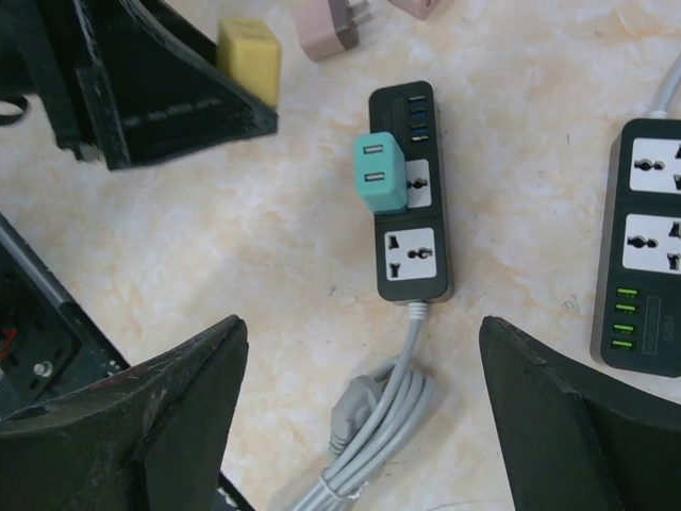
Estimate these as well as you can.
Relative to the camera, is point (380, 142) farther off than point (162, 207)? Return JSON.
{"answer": false}
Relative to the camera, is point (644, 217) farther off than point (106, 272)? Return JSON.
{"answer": false}
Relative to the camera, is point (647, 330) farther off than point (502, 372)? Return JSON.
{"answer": true}
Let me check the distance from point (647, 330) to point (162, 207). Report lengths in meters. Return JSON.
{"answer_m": 0.390}
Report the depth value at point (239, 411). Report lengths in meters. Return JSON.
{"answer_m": 0.369}
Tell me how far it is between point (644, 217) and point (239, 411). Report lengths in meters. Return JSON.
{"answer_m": 0.319}
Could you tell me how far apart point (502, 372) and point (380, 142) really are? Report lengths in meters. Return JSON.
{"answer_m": 0.192}
